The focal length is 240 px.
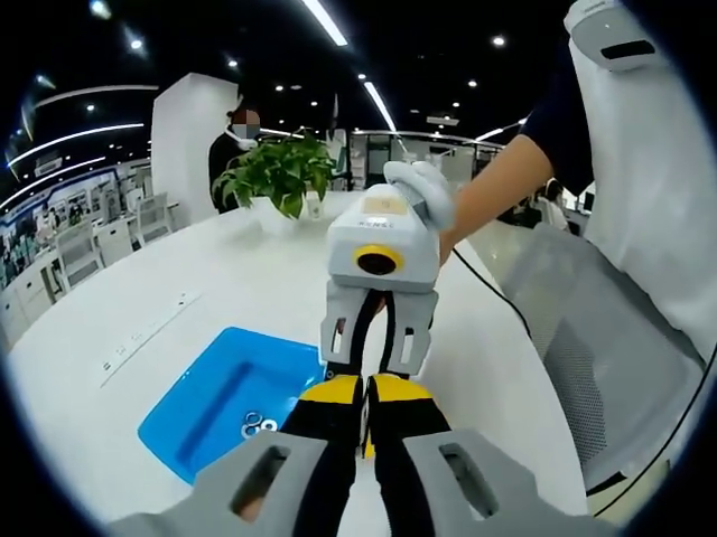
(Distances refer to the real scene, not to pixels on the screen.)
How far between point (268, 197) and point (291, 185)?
76 mm

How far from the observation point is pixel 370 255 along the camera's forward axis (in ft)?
0.427

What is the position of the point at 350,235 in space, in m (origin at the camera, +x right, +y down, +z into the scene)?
(-0.007, -0.018, 0.126)

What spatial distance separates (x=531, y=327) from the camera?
12.44 inches

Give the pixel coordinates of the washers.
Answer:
(257,425)

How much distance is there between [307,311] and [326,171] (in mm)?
482

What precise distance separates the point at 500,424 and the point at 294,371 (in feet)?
0.719

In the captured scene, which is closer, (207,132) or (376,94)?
(207,132)

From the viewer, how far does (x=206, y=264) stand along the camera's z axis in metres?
0.496

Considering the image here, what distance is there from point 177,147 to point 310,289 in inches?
122.84

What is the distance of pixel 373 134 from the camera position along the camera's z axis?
4917mm

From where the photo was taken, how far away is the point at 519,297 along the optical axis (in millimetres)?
375

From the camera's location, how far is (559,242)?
31.6 centimetres

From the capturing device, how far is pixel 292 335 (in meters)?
0.298

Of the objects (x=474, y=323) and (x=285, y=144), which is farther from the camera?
(x=285, y=144)

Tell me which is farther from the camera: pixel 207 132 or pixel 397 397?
pixel 207 132

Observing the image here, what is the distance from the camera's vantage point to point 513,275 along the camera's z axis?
0.409 meters

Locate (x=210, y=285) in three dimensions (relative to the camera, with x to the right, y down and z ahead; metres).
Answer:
(-0.309, 0.034, 0.403)
